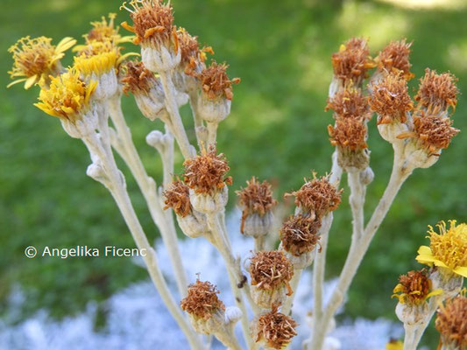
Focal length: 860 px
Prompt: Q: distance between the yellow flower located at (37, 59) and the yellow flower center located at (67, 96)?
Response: About 3 cm, straight-line.

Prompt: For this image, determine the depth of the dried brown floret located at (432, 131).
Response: Somewhere near 18 cm.

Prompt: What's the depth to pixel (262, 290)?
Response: About 17 cm.

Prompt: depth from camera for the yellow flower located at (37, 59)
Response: Its depth is about 20 cm.

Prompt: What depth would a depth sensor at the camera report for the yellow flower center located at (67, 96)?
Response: 18 cm or so.

